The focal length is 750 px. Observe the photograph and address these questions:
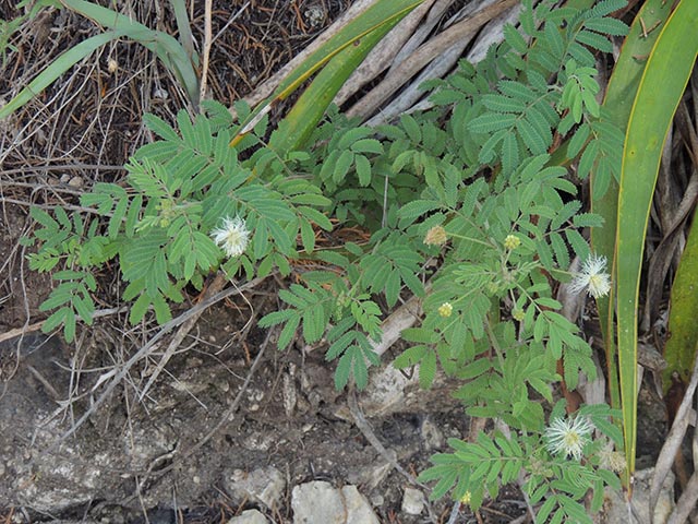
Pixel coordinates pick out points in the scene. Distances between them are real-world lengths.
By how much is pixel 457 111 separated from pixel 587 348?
2.11ft

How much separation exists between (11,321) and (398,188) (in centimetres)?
123

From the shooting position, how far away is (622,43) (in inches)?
82.3

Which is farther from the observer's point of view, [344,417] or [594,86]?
[344,417]

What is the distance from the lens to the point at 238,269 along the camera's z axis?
1977 millimetres

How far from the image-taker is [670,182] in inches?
86.8

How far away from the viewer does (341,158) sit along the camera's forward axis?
178cm

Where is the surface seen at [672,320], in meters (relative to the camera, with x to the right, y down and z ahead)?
(0.91, 0.16, 2.13)

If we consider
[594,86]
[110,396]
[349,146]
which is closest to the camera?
[594,86]

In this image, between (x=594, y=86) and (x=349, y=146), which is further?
(x=349, y=146)

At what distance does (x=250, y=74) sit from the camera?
2248mm

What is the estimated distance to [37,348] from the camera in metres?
2.25

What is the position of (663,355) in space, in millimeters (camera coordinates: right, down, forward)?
(902, 267, 2158)

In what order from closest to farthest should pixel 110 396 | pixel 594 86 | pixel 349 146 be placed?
pixel 594 86 < pixel 349 146 < pixel 110 396

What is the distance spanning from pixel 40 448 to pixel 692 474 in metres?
1.91

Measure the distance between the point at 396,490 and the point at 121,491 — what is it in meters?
0.82

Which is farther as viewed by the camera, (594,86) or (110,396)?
(110,396)

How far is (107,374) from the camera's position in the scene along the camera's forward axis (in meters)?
2.05

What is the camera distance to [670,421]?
7.13 ft

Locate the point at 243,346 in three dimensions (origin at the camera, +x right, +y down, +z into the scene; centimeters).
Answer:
(-31, 25, 224)

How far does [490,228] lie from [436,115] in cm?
46

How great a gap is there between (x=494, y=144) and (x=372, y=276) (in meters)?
0.41

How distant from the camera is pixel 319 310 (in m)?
1.75
